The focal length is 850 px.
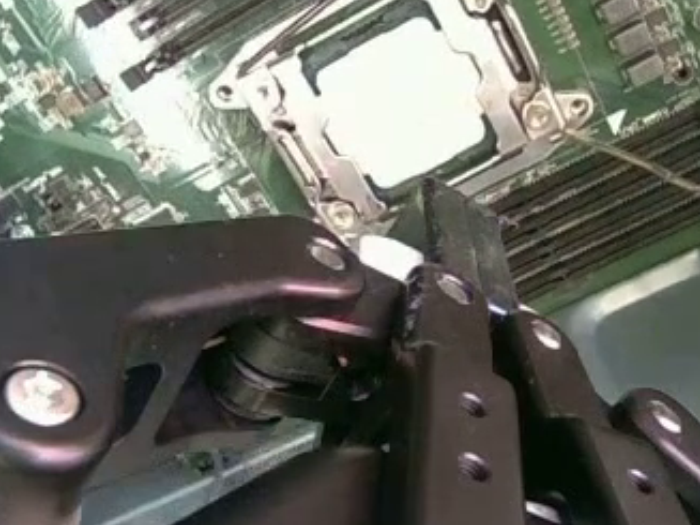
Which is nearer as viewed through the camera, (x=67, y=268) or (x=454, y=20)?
(x=67, y=268)

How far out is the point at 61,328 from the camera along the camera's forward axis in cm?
7.8

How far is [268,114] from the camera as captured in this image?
26.6 cm

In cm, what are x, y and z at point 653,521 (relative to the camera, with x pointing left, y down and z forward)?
(-3.1, 2.7, 8.5)

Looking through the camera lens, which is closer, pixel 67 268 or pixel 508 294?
pixel 67 268

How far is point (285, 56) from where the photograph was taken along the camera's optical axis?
0.844ft

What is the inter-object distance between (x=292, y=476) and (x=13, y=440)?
1.05 inches

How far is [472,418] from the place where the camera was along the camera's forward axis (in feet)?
0.294

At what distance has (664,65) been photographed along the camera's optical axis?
0.839 feet

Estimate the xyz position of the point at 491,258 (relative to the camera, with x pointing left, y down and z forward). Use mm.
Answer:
(-25, -1, 149)

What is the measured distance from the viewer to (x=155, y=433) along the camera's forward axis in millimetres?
100

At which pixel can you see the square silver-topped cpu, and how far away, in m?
[401,97], 0.258 m

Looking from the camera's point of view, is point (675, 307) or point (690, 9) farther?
point (675, 307)

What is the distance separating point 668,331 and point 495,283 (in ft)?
0.479

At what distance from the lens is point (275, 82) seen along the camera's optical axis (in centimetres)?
25.9

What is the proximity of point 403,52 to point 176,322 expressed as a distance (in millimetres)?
178

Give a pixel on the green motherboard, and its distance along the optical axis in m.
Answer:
[26,1], 0.260 m

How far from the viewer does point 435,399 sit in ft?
0.294

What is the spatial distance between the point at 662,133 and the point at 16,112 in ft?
0.676
